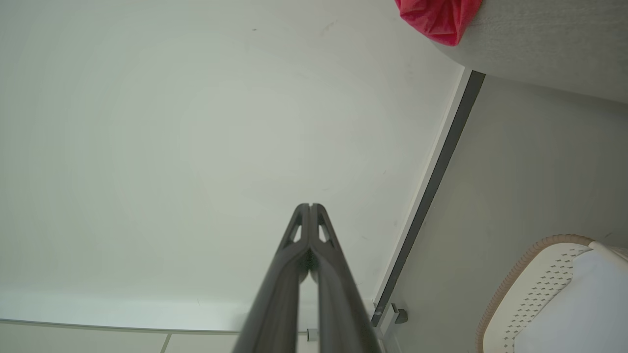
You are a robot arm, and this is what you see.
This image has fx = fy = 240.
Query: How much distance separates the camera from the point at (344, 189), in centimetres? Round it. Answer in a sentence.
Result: From the lens, the point at (344, 189) is about 78 cm away.
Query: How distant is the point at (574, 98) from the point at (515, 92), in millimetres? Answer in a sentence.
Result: A straight line from the point at (515, 92) to the point at (574, 98) would be 137 mm long.
